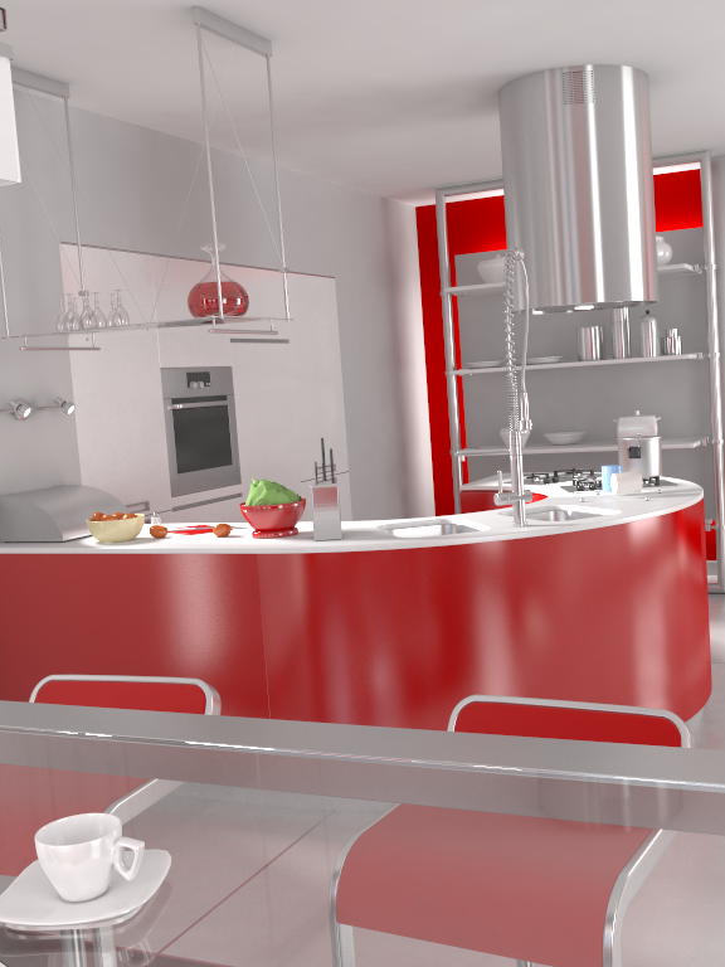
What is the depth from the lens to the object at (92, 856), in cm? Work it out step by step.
Opposite edges: (35, 849), (144, 849)
True span across the line of sight: about 8.1 cm
Span in pixels = 144 - 35 = 109 px
Focal length: about 1120 px
Distance = focal length * true span / span in pixels = 1120 * 8.1 / 109 = 83.2 cm
